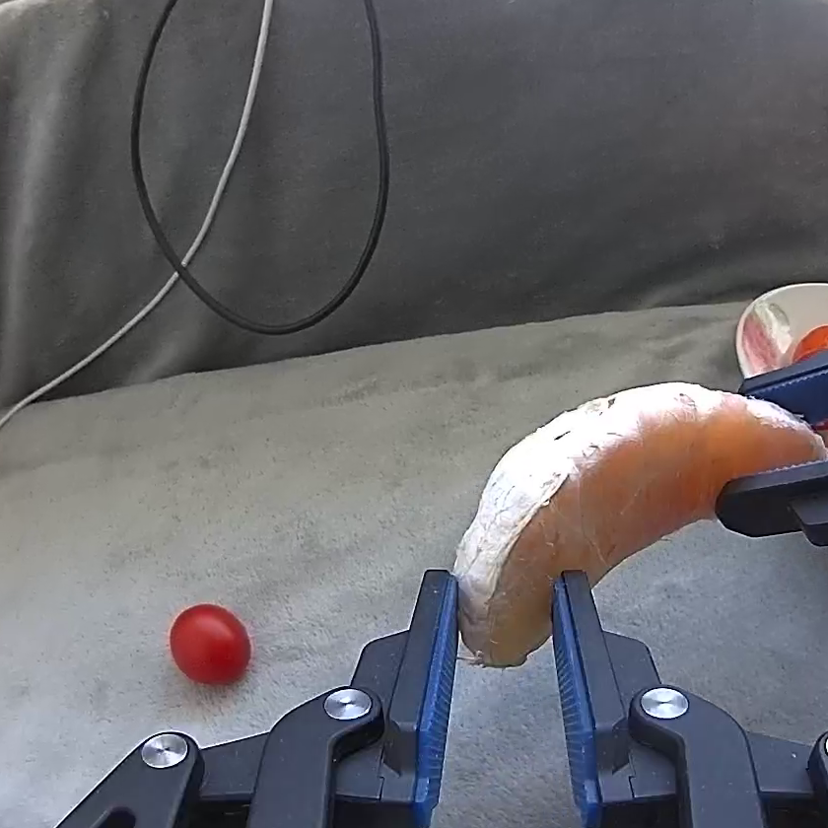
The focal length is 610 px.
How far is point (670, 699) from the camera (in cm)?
8.0
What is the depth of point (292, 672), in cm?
16.7
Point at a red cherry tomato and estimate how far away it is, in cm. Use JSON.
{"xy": [208, 642], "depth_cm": 15.4}
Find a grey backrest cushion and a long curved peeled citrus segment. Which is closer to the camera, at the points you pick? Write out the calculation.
Grey backrest cushion: at (618, 121), depth: about 26.1 cm
Long curved peeled citrus segment: at (635, 464), depth: about 12.9 cm
Comparison: 12.9 < 26.1
Closer: long curved peeled citrus segment
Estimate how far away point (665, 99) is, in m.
0.26
